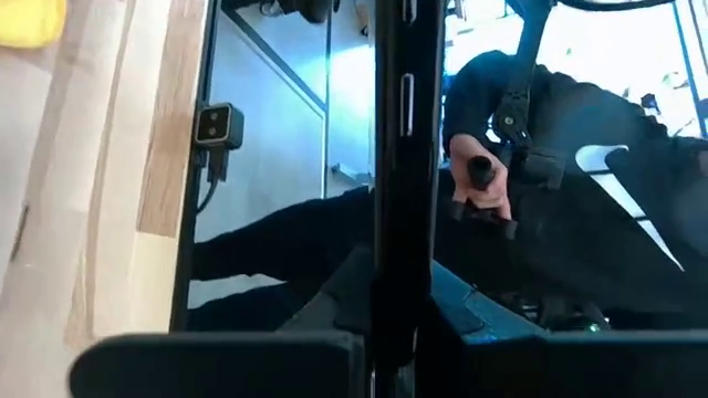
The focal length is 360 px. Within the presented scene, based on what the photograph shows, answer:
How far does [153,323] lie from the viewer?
37.2cm

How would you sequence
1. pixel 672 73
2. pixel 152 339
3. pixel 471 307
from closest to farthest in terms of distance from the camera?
1. pixel 152 339
2. pixel 471 307
3. pixel 672 73

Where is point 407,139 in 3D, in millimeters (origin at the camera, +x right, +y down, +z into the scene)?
(10, -13, 71)

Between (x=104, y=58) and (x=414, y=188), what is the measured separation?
1.268 ft

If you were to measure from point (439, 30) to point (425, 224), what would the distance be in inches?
1.48

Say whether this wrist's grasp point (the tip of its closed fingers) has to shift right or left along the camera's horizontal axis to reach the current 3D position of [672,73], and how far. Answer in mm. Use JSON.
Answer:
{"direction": "right", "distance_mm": 2144}

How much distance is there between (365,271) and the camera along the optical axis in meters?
0.085

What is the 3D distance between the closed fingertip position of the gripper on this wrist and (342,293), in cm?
3.9

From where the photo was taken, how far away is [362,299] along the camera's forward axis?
0.072 m

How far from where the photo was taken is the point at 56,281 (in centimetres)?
29.7

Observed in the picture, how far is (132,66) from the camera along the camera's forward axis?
14.18 inches

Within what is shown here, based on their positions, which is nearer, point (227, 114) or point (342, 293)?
point (342, 293)

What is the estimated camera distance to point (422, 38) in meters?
0.066

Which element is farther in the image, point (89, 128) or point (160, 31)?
point (160, 31)

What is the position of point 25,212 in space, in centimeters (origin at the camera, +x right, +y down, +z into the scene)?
(-26.2, 0.7, 28.0)

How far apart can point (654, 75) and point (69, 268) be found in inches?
129.81

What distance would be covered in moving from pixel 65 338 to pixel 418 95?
1.218 feet

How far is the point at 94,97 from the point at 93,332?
214mm

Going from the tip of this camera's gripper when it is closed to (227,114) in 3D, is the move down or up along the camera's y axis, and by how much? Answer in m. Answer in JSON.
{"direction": "up", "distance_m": 0.115}

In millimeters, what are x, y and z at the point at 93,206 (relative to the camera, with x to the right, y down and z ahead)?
(-243, 3, 328)

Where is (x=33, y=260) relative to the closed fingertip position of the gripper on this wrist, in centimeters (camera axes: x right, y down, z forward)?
(-26.8, 2.6, 17.3)

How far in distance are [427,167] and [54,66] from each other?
36.9cm

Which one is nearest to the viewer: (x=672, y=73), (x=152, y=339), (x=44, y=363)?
(x=152, y=339)

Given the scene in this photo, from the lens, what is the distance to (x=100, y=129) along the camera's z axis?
33.5 centimetres

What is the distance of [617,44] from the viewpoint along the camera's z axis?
256.3 centimetres

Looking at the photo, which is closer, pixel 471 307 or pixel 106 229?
pixel 471 307

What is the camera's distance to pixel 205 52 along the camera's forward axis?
0.446 meters
